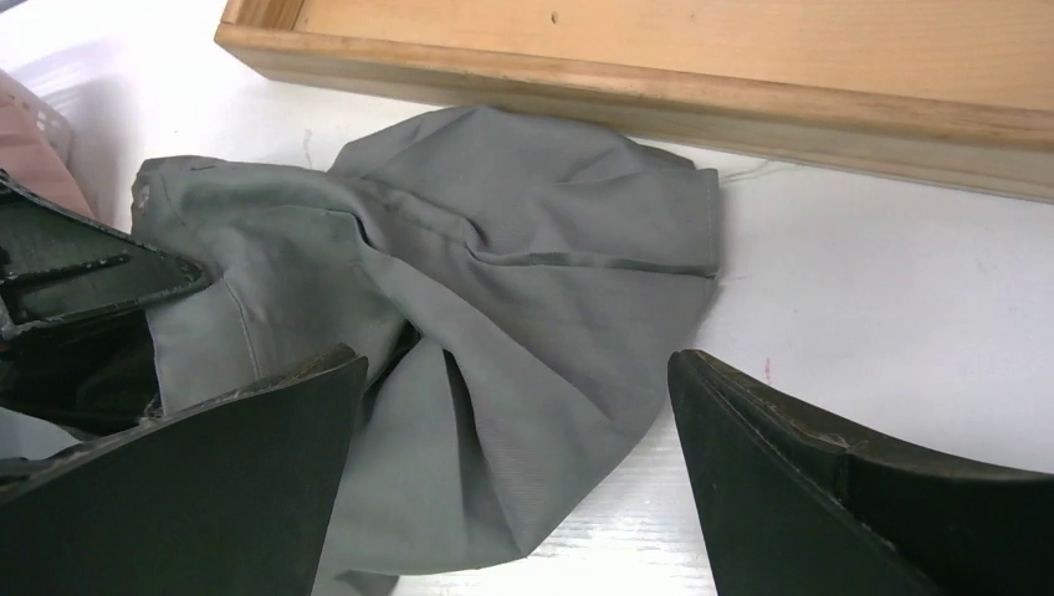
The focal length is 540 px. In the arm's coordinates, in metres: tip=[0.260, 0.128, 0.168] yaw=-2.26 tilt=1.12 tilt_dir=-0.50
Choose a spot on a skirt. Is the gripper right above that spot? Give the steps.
Skirt: at (497, 323)
Spot straight below the gripper: (608, 383)
Gap right in the picture ~ -0.054 m
Gap up in the picture ~ 0.032 m
Picture right, in the arm's axes = (cos(yaw), sin(yaw)) = (cos(-2.26), sin(-2.26)) = (-0.636, -0.772)
Picture up, in the arm's axes = (-sin(yaw), cos(yaw)) = (0.772, -0.636)
Move = gap right * picture right + gap up * picture up = -0.054 * (-0.636, -0.772) + 0.032 * (0.772, -0.636) = (0.059, 0.021) m
Goal = tip + move = (0.260, 0.128) + (0.059, 0.021) = (0.319, 0.149) m
Distance to move = sqrt(0.059**2 + 0.021**2) = 0.063 m
Lined up (within 0.02 m)? 0.063 >= 0.02, so no
